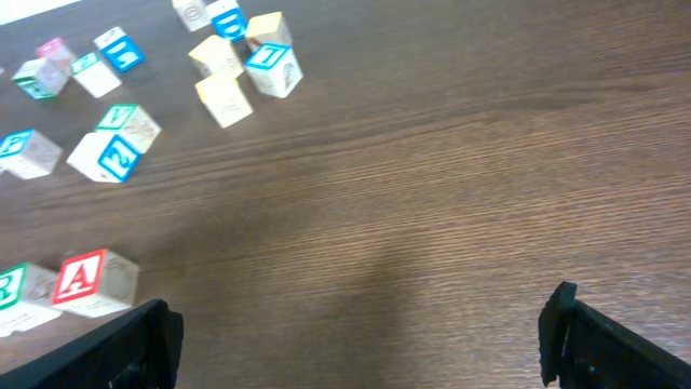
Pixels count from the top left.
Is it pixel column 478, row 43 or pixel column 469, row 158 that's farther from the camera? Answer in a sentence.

Pixel column 478, row 43 is further away.

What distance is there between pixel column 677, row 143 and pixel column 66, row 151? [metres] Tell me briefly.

Approximately 0.48 m.

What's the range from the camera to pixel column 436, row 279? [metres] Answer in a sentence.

Pixel column 436, row 279 sits about 0.19 m away.

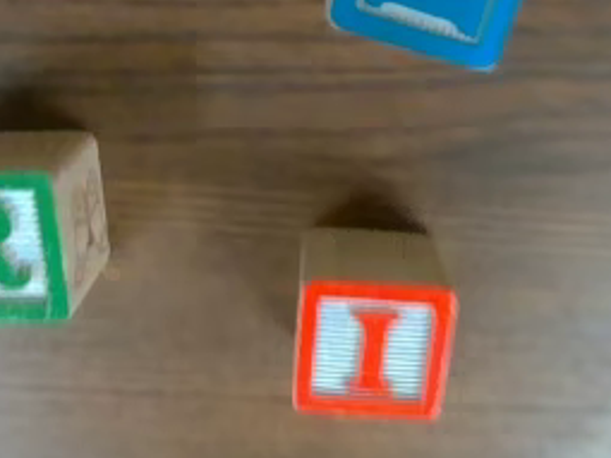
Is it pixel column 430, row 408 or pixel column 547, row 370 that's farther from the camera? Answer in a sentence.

Pixel column 547, row 370 is further away.

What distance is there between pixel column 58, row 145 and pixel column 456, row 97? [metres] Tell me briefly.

Approximately 0.08 m.

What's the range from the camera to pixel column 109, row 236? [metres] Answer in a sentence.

Pixel column 109, row 236 sits about 0.18 m away.

